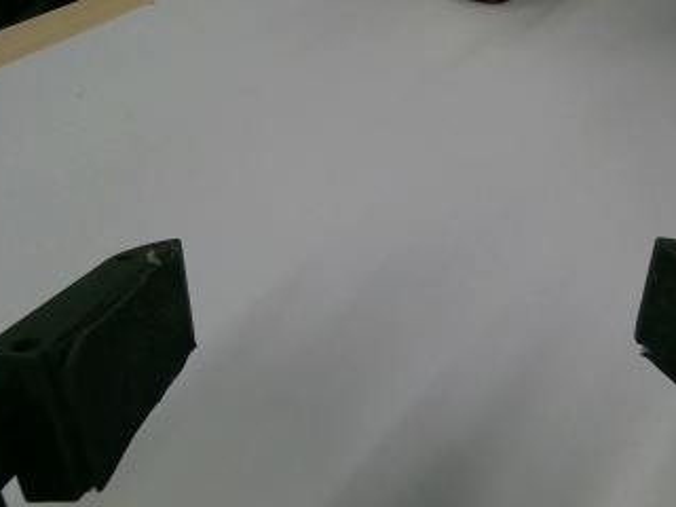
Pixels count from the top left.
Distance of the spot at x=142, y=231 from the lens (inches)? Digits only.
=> 8.2
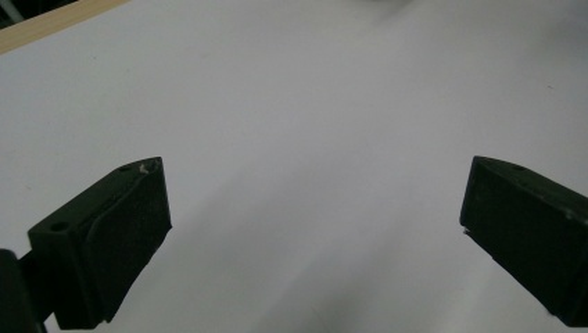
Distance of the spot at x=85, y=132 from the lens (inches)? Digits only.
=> 8.1
